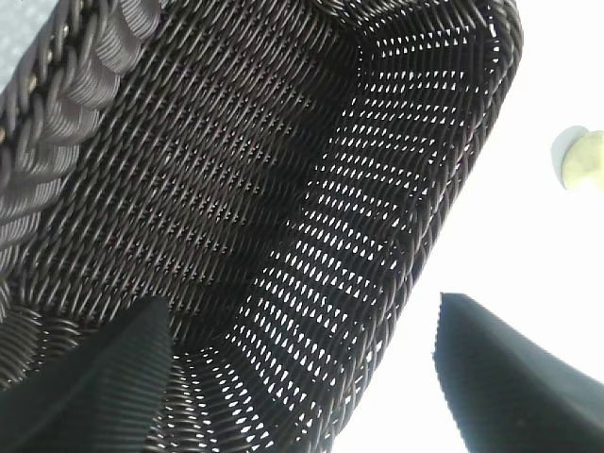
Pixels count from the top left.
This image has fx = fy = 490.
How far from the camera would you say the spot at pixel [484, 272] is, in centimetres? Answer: 40.3 cm
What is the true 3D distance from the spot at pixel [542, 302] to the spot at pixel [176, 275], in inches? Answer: 13.0 in
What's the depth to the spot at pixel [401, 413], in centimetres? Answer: 39.0 cm
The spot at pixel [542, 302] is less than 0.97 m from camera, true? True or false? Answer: true
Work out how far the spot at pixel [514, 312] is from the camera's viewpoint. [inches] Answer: 16.9 in
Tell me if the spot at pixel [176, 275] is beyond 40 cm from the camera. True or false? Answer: false
